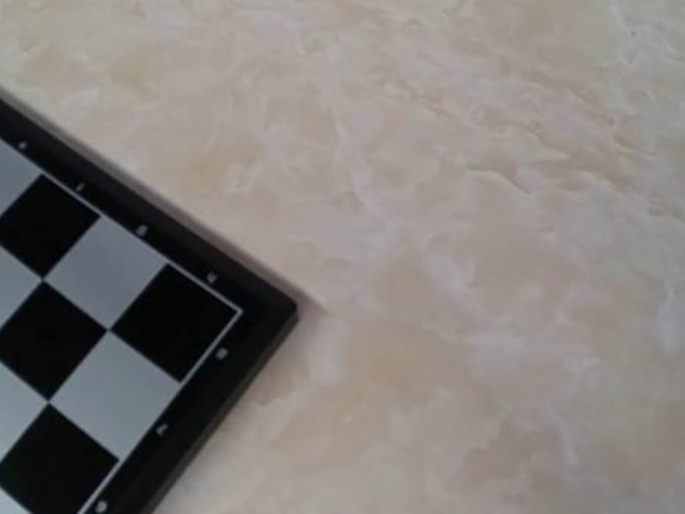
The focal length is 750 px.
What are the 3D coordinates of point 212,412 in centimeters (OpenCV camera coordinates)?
(-4.3, 5.1, 24.3)

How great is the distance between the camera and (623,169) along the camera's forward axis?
1.040 feet

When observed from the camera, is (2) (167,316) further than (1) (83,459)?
Yes

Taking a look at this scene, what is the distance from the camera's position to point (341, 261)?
28.7 centimetres

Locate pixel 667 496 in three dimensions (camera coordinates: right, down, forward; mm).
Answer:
(119, 88, 256)

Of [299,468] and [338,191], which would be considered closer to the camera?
[299,468]

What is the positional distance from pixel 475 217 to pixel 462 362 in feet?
0.202

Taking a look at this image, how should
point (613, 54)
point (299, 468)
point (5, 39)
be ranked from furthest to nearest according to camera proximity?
point (613, 54) → point (5, 39) → point (299, 468)

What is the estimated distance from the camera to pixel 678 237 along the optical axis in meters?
0.304

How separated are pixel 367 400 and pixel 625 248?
0.126 metres

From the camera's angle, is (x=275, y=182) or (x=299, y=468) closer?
(x=299, y=468)

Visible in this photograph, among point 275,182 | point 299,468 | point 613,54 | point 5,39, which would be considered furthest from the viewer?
point 613,54

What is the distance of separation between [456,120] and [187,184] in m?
0.117

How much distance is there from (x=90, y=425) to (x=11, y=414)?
0.028 meters

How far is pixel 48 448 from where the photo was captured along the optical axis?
9.11 inches

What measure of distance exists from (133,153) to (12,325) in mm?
89

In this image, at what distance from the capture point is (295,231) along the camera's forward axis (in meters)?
0.291

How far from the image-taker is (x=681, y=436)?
0.266 m

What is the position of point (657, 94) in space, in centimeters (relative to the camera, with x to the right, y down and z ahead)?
(14.9, -7.7, 33.8)

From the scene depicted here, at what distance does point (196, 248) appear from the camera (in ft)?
0.875

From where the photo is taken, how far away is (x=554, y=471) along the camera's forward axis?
258mm

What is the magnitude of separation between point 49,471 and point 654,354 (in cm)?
22.4

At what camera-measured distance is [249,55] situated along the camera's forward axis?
0.327 metres
